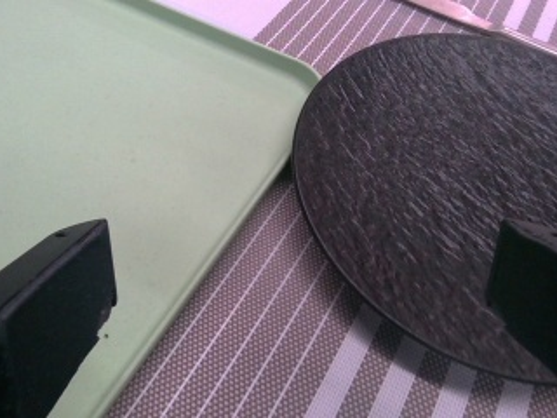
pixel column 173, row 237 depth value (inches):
7.8
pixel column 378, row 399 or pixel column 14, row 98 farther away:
pixel column 14, row 98
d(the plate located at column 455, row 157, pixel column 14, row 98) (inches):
11.0
